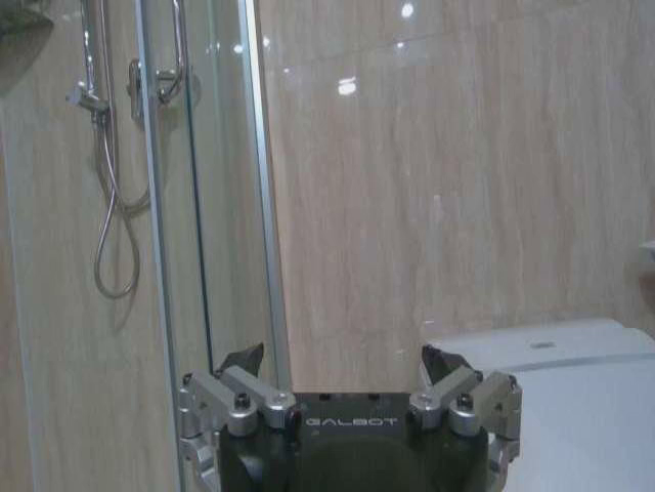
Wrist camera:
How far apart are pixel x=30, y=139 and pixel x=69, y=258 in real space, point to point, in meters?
~0.336 m
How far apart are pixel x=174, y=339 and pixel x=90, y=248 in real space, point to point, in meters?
~0.742 m
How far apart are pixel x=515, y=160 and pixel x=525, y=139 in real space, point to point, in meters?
~0.048 m
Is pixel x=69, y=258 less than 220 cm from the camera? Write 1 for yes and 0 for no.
1
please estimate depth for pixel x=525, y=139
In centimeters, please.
~87.1 cm
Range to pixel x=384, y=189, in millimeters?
~935 mm
